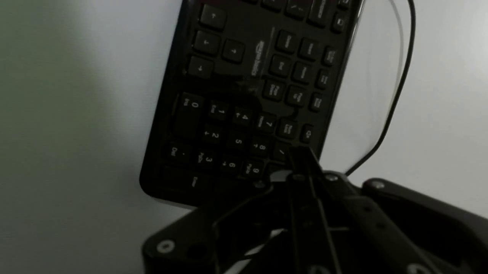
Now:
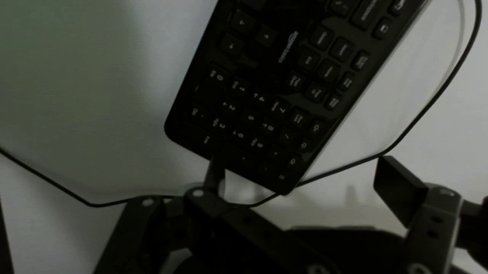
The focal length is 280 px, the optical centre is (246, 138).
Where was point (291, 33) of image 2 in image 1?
[257, 43]
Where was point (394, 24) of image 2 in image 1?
[347, 17]
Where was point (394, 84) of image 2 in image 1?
[361, 78]
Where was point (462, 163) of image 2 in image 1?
[445, 140]
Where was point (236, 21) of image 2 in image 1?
[200, 42]
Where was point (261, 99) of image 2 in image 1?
[245, 117]
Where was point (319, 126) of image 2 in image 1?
[311, 131]
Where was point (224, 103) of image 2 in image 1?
[205, 133]
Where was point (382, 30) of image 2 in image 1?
[339, 23]
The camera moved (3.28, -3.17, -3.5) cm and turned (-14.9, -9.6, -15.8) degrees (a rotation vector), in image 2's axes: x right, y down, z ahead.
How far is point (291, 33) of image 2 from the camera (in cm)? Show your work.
In image 1: (257, 43)
Lens distortion: small
Corrected for the turn = (257, 43) rotated by (14.9, 9.6, 15.8) degrees = (351, -37)
Shift in y = -37 − 33 = -70 px
Pixels from centre = -37 − 138 = -175 px
Depth = (focal length × move down − pixels from centre × move ahead) ÷ shift = (280 × (-3.17) − (-175) × (-3.5)) ÷ (-70) = (-887.6 − 612.5) ÷ (-70) = -1500.1 ÷ (-70) = 21.4 cm
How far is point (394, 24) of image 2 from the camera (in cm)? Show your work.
In image 1: (347, 17)
Lens distortion: small
Corrected for the turn = (347, 17) rotated by (14.9, 9.6, 15.8) degrees = (476, -49)
Shift in x = 476 − 394 = 82 px
Pixels from centre = 476 − 246 = 230 px
Depth = (focal length × move right − pixels from centre × move ahead) ÷ shift = (280 × 3.28 − 230 × (-3.5)) ÷ 82 = (918.4 − (-805)) ÷ 82 = 1723.4 ÷ 82 = 21.0 cm
